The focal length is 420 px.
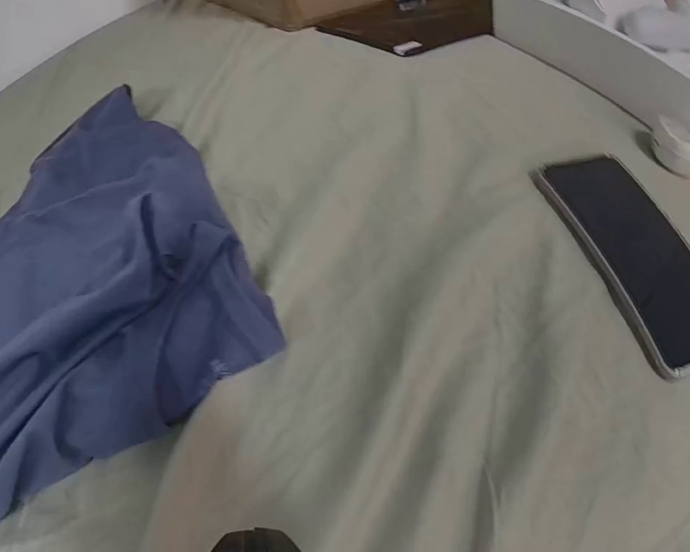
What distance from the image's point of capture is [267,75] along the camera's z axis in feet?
1.348

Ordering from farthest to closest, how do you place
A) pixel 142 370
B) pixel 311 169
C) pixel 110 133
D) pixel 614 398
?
1. pixel 110 133
2. pixel 311 169
3. pixel 142 370
4. pixel 614 398

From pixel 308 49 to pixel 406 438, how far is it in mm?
420

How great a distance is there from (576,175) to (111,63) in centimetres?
65.0

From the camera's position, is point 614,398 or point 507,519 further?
point 614,398

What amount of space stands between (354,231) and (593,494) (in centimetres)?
19.1

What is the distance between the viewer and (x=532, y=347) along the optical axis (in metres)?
0.203

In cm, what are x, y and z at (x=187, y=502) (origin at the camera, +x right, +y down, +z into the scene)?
(-7.1, 10.5, 16.8)

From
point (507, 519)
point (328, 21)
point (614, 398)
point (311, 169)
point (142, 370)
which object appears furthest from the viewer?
point (328, 21)

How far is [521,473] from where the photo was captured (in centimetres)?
16.5

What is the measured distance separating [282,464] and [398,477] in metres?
0.053

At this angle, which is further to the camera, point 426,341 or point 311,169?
point 311,169

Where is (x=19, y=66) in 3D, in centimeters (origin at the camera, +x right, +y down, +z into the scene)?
(-70.8, -54.6, 72.9)

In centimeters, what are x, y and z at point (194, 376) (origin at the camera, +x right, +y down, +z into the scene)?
(-7.8, 5.1, 20.6)

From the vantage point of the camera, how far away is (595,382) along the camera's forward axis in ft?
0.620

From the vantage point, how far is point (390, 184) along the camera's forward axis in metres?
0.282

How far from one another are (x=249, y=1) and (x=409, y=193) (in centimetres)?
47.7

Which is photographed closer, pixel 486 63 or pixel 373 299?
pixel 373 299

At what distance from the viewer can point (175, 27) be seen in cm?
60.9

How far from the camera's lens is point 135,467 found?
179mm

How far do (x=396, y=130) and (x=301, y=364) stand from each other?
203 millimetres

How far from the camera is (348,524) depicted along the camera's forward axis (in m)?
0.159

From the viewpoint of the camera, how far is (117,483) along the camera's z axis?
17.4 centimetres
